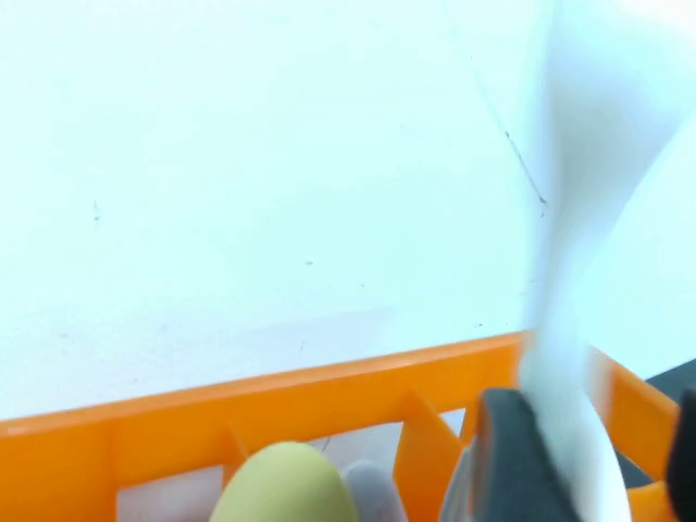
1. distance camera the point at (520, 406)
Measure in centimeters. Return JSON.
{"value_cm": 10.0}
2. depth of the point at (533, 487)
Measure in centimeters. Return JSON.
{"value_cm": 7.7}
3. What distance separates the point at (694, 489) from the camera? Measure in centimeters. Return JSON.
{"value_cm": 10.8}
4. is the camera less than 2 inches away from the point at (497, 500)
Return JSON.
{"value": false}
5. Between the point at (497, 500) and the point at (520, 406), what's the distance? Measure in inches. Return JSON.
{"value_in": 1.1}
